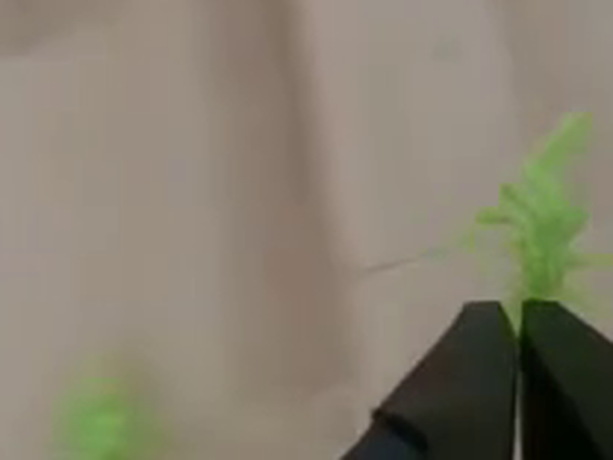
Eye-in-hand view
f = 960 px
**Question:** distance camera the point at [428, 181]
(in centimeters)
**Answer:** 20.8 centimeters

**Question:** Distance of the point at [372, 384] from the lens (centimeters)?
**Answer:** 20.3 centimeters

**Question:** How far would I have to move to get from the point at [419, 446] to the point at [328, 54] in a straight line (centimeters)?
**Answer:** 16.6 centimeters

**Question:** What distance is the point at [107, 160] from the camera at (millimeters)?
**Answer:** 247 millimeters

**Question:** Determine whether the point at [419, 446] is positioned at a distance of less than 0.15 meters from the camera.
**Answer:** yes

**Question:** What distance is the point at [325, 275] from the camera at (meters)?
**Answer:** 0.213 meters

